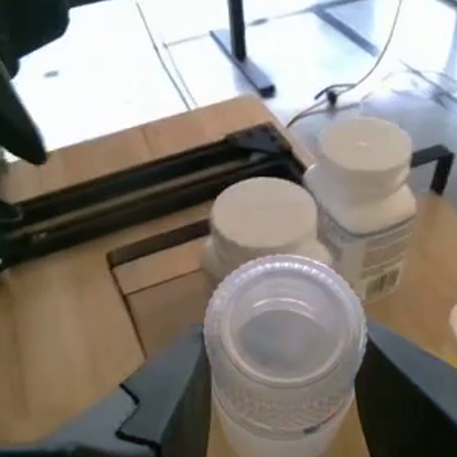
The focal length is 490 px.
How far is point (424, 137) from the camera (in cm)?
200.6
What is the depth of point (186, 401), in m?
0.073
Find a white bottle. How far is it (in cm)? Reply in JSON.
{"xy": [355, 178], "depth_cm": 20.2}
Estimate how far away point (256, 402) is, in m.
0.092
